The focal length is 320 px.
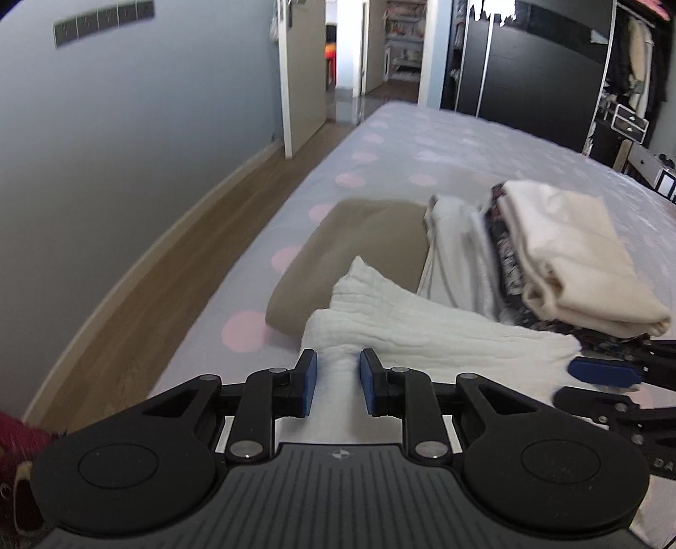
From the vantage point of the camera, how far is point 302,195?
64.5 cm

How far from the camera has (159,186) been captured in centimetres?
110.6

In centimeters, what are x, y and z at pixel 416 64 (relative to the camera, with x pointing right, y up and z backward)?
(107.0, 303.1, -358.1)

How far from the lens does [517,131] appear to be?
1.14 metres

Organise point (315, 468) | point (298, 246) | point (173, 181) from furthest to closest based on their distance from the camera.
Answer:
point (173, 181), point (298, 246), point (315, 468)

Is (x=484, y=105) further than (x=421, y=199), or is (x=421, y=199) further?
(x=484, y=105)

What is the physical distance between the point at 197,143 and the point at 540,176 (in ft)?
4.54

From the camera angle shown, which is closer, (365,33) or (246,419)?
(246,419)

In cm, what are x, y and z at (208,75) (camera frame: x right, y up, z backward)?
(-59.3, 92.0, -110.6)

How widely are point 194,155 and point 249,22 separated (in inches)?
30.33

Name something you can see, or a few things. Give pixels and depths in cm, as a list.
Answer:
- bed [443,139]: 93.7 cm

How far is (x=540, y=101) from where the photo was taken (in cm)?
164.8

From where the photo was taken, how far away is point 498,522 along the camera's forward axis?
36 mm

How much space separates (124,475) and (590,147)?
9.176 feet

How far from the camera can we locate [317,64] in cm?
185.0

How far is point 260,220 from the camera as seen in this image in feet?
4.63

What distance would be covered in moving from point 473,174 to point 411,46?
4051mm

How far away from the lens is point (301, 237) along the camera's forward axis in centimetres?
55.1
